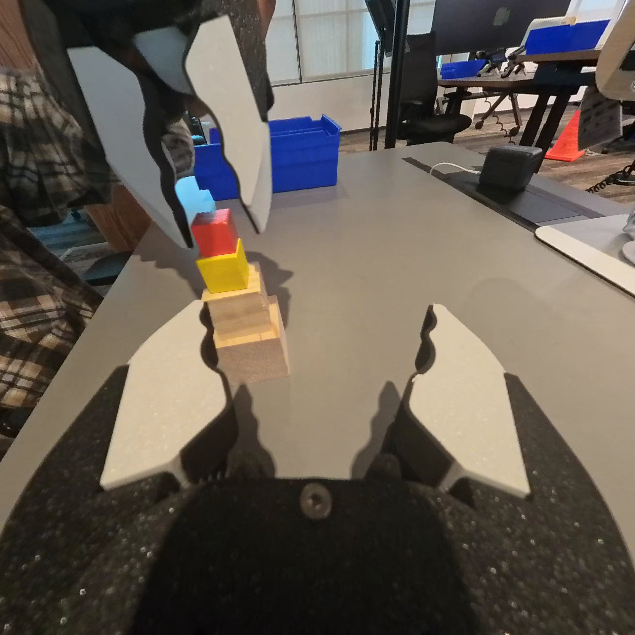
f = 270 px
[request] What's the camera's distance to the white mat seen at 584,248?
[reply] 0.326m
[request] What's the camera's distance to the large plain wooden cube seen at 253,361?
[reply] 0.209m
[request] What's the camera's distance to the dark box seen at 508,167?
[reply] 0.465m
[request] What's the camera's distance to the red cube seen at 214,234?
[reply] 0.154m
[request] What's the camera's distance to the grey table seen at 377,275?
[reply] 0.326m
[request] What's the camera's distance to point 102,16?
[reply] 0.114m
